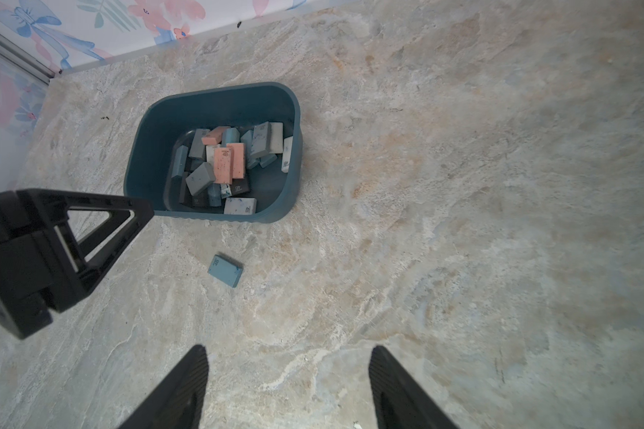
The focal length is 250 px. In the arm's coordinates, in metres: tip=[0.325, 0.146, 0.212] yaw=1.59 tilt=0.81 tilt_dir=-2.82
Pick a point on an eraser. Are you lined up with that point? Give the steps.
Eraser: pixel (225, 270)
Where the gripper would land if it went straight down: (344, 322)
Error right in the image: about -0.151 m
Error up in the image: about 0.056 m
Image right, in the arm's axes = (cos(yaw), sin(yaw)) = (cos(1.59), sin(1.59)) = (-0.019, 1.000)
Image up, in the arm's axes = (-sin(yaw), cos(yaw)) = (-1.000, -0.019)
Move = error right * image right + error up * image up = -0.151 * (-0.019, 1.000) + 0.056 * (-1.000, -0.019) = (-0.053, -0.152) m
Goal = tip + move = (0.325, 0.146) + (-0.053, -0.152) = (0.272, -0.006) m
Distance to move = sqrt((-0.053)^2 + (-0.152)^2) = 0.161 m
Lined up (within 0.02 m)? 0.161 >= 0.02, so no
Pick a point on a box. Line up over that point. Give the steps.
Box: pixel (145, 151)
Where the gripper would land if it went straight down: (344, 322)
Error right in the image: about -0.269 m
Error up in the image: about 0.216 m
Image right, in the arm's axes = (cos(yaw), sin(yaw)) = (cos(1.59), sin(1.59)) = (-0.019, 1.000)
Image up, in the arm's axes = (-sin(yaw), cos(yaw)) = (-1.000, -0.019)
Move = error right * image right + error up * image up = -0.269 * (-0.019, 1.000) + 0.216 * (-1.000, -0.019) = (-0.211, -0.273) m
Goal = tip + move = (0.325, 0.146) + (-0.211, -0.273) = (0.114, -0.127) m
Distance to move = sqrt((-0.211)^2 + (-0.273)^2) = 0.345 m
Lined up to begin with (within 0.02 m)? 0.345 >= 0.02, so no
